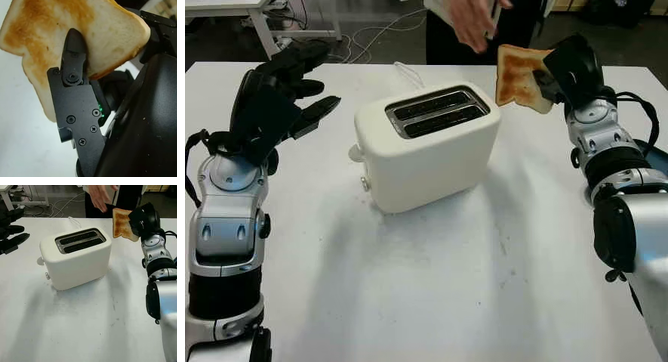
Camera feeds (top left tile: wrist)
1. From the camera's point of view, which is nearer: pixel (38, 164) or pixel (133, 117)?
Pixel (133, 117)
2. what depth is pixel (160, 160) at
Spell it out.
Five centimetres
3. From this vantage point, how far off is pixel (157, 82)? Spell it out.
Six centimetres
